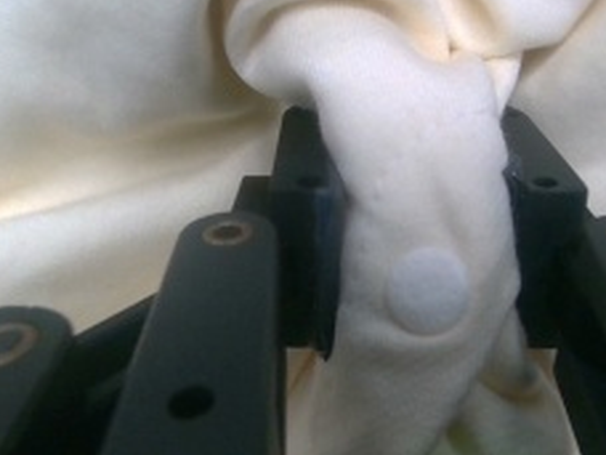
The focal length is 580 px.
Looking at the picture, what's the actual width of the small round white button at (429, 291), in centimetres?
1.1 centimetres
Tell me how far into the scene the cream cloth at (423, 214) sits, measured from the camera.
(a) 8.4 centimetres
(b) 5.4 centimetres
a
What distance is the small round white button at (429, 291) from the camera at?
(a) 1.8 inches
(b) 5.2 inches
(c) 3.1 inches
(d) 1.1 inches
c
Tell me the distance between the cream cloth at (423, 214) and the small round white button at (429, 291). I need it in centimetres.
1.1 centimetres
